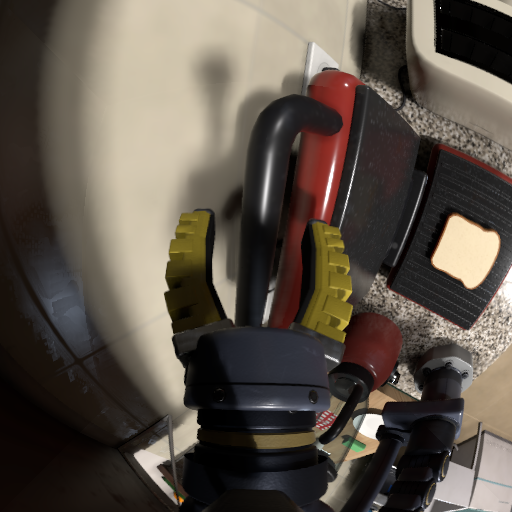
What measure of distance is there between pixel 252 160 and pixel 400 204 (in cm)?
25.6

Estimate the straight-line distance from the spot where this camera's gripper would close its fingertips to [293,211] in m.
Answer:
0.06

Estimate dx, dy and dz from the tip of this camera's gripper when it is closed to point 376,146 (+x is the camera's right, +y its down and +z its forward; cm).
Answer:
(8.9, -7.5, 1.4)

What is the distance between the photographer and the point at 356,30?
220 millimetres

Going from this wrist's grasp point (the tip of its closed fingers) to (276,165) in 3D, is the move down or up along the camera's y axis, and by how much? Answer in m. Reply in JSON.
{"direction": "up", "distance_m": 0.034}

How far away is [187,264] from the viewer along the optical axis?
0.298 feet

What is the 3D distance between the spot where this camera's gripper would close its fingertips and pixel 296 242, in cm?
6.2

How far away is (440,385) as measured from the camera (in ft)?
0.96

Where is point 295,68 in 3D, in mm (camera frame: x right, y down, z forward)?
(44, -211, 184)

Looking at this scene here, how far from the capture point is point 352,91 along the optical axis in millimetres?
107

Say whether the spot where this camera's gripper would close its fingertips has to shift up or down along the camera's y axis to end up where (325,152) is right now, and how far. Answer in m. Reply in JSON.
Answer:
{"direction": "up", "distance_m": 0.062}

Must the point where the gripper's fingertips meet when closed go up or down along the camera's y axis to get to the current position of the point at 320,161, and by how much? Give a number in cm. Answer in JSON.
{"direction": "up", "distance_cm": 5.7}

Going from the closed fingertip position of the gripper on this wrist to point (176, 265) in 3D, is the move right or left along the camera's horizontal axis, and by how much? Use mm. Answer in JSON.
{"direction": "left", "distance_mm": 36}

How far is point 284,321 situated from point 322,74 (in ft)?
0.72

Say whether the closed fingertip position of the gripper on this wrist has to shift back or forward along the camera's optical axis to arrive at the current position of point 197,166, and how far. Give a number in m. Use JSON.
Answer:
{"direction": "forward", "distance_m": 0.043}

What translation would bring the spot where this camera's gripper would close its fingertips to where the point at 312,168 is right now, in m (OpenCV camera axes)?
(0.037, -0.054, 0.021)

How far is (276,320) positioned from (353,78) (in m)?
0.23

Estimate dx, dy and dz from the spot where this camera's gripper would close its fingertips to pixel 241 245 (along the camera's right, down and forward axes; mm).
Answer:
(-10, 1, 2)

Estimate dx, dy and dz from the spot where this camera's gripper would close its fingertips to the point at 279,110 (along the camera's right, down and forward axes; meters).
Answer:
(0.009, -0.060, -0.035)

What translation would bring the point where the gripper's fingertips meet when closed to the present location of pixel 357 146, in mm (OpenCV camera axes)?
(65, -65, 1)
